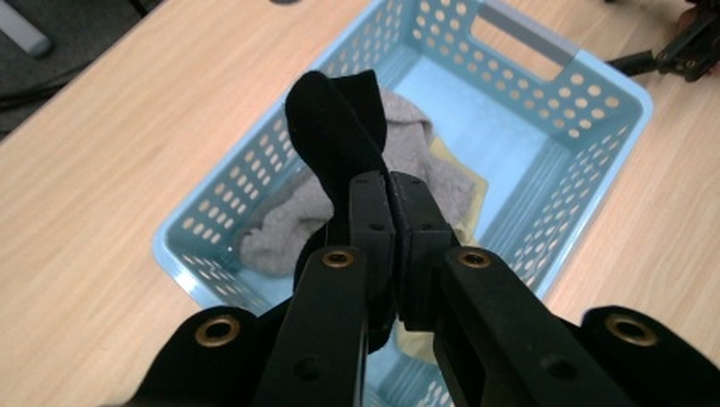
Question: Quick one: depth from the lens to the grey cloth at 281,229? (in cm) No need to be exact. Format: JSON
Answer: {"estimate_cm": 28}

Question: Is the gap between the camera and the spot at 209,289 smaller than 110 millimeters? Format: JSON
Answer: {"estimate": false}

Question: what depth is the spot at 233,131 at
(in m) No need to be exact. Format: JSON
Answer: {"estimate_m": 0.34}

